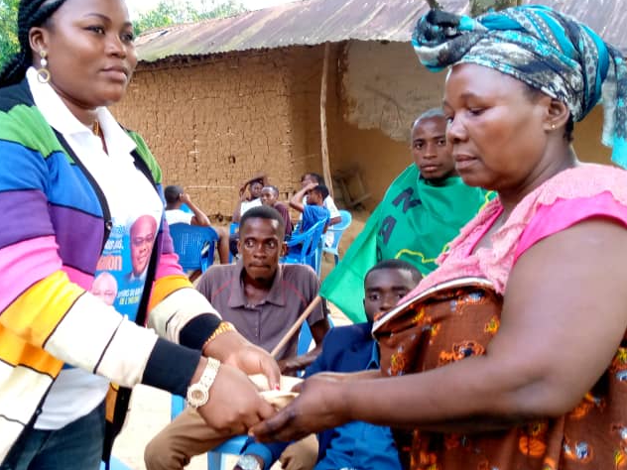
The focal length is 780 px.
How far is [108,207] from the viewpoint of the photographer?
1458mm

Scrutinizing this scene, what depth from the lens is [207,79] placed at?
421 inches

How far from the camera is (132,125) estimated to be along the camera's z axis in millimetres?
11693

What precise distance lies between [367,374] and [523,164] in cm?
59

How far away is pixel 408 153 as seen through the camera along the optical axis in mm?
11139

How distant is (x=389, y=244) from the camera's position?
3.43 m

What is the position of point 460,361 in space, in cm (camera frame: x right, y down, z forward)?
(23, 20, 125)

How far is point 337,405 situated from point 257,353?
0.39 m

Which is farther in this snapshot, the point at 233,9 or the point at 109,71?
the point at 233,9

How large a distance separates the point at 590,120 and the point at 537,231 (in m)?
8.81

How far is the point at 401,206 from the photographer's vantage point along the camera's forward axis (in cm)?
348

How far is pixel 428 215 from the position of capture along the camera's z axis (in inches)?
133

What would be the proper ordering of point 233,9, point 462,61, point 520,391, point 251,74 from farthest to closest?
point 233,9 > point 251,74 > point 462,61 > point 520,391

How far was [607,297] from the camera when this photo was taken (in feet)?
3.82

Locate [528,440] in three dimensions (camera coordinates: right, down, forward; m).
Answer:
(0.33, 0.32, 1.26)

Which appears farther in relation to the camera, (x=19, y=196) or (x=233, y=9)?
(x=233, y=9)

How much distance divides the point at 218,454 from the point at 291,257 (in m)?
4.19

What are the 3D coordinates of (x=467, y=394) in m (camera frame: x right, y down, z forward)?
(0.23, 0.24, 1.22)

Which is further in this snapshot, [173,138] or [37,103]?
[173,138]

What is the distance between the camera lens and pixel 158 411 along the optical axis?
4864mm

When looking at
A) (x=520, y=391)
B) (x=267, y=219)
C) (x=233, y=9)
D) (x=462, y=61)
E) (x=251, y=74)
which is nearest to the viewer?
(x=520, y=391)

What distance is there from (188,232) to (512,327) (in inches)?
244

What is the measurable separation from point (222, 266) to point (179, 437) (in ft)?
4.57
